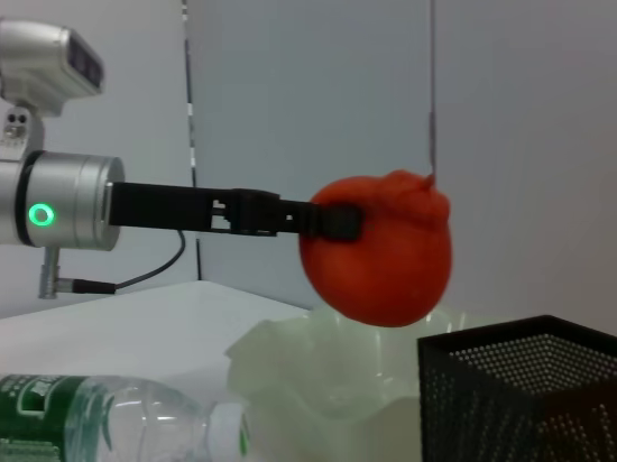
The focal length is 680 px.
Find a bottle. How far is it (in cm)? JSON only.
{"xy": [17, 417], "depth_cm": 38.7}
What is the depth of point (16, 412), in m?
0.39
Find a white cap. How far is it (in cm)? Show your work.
Location: (227, 416)
Endpoints: (208, 432), (240, 432)
Span in pixels = 240 − 208 = 32 px
Actual span ≈ 1.9 cm
Depth = focal length × actual span / span in pixels = 680 × 1.9 / 32 = 40.4 cm
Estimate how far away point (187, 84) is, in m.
0.91
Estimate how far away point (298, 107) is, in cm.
73.8
